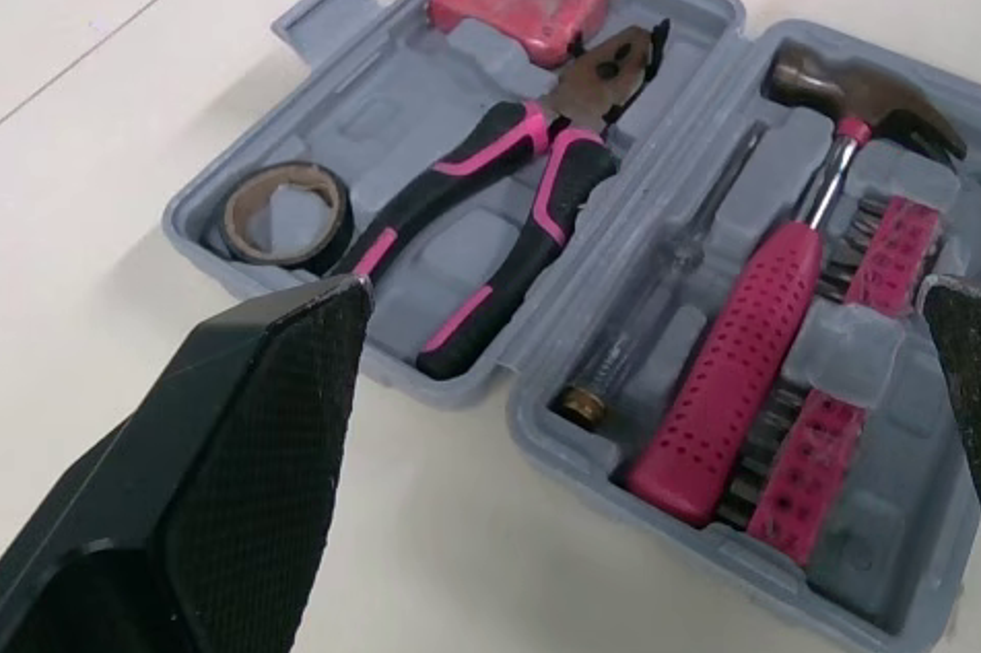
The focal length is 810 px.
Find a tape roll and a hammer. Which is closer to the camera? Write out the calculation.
Tape roll: pixel (252, 194), depth ≈ 26.4 cm
Hammer: pixel (679, 476), depth ≈ 20.8 cm
Comparison: 20.8 < 26.4
Closer: hammer
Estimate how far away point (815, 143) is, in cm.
28.1
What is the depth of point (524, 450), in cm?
21.1
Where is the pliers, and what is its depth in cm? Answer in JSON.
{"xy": [604, 77], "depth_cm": 29.4}
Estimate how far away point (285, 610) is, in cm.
7.4
